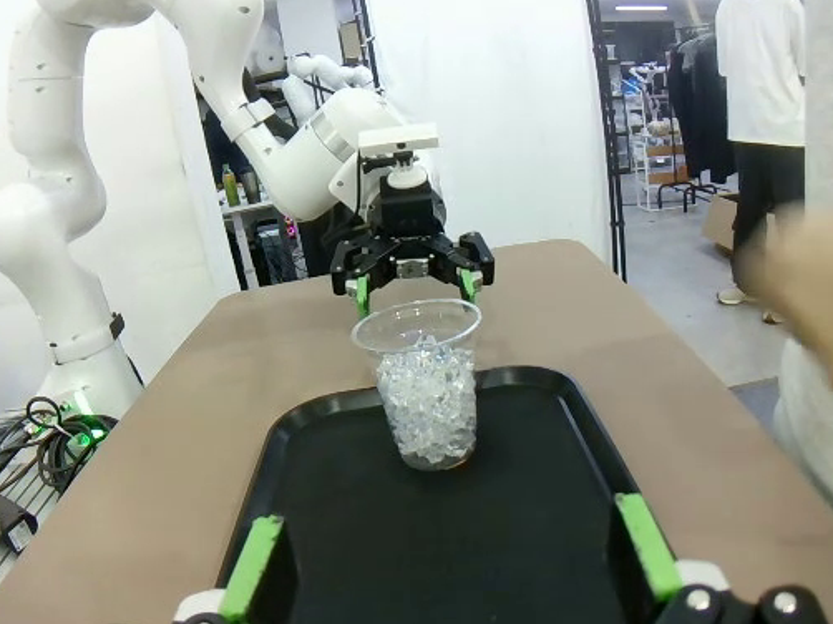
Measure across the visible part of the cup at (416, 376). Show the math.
Real size ≈ 12.5 cm
Endpoints: (416, 302), (416, 468)
Size in the image = 468 - 302 = 166 px
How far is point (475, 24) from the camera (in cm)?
226.6
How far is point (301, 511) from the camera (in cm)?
40.9
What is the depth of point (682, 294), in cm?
292.0
